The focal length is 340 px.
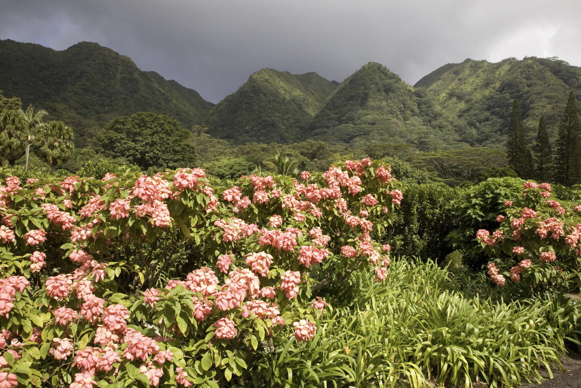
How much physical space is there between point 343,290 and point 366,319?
2.12 feet

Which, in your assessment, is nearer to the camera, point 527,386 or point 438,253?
point 527,386

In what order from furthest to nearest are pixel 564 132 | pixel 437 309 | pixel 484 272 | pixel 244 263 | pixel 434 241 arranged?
pixel 564 132 → pixel 434 241 → pixel 484 272 → pixel 437 309 → pixel 244 263

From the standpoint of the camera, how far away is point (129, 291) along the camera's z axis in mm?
3029

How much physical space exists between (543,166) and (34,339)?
3951 cm

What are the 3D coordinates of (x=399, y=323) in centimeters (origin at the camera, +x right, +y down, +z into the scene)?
(101, 120, 317)

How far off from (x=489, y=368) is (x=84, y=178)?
3768 mm

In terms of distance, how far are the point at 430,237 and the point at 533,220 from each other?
292cm

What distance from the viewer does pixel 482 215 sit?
5289mm

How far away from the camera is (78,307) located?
6.70 ft

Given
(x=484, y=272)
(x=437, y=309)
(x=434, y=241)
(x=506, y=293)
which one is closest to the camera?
(x=437, y=309)

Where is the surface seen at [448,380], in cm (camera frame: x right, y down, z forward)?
(131, 156, 287)

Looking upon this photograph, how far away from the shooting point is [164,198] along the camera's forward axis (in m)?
2.24

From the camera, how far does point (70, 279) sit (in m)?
2.04

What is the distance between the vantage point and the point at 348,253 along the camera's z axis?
3.07 metres

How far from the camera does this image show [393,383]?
2.58m

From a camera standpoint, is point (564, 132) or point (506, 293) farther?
point (564, 132)

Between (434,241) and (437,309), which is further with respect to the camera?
(434,241)

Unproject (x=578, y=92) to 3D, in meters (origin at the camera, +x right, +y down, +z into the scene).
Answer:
(61.14, -21.54, 72.81)

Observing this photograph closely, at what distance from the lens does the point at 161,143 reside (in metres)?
42.6

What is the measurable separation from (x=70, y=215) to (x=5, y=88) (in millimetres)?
95467

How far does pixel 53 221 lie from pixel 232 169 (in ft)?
119

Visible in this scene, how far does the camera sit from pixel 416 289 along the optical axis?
13.6 ft
